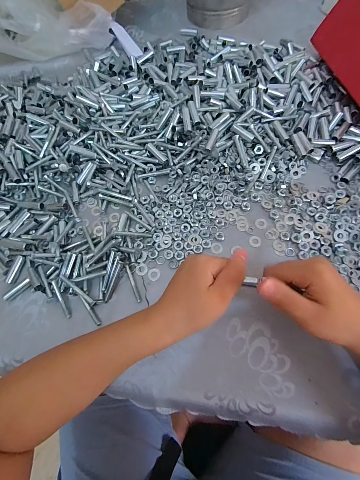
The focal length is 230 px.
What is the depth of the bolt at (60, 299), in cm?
29.1
